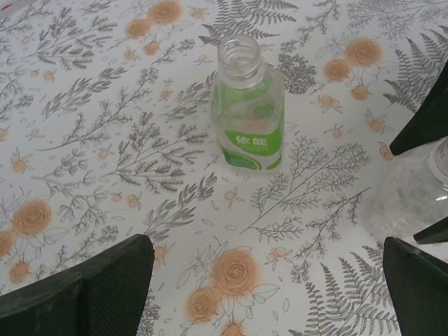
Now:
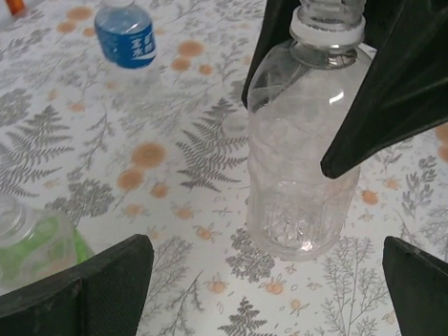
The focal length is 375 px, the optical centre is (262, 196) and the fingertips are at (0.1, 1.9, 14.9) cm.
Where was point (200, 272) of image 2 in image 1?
[367, 188]
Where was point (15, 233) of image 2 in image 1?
[243, 80]
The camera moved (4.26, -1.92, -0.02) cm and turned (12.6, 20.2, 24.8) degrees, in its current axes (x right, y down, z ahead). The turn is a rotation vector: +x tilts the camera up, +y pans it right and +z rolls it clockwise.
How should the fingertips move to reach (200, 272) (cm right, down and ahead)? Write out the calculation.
Match in image 1: (367, 188)
Lens distortion: small
With the camera's turn undone = (367, 188) rotated by (-12.6, -20.2, -24.8) degrees = (241, 254)
Disparity in x = 241 - 200 = 41 px
Pixels from centre = 241 - 262 = -21 px
Depth = (focal length * move right - pixels from centre * move ahead) / disparity = (375 * 4.26 - (-21) * (-0.02)) / 41 = (1597.5 - 0.42) / 41 = 1597.08 / 41 = 39.0 cm
Right of the camera = (x - centre x) * depth / focal length = (200 - 262) * 39.0 / 375 = -6.4 cm
Down from the camera = (y - centre y) * depth / focal length = (272 - 196) * 39.0 / 375 = 7.9 cm
Offset = (right, down, depth) - fingertips = (-6.4, 7.9, 39.0) - (0.1, 1.9, 14.9) = (-6.5, 6.0, 24.1) cm
Between the fingers? no
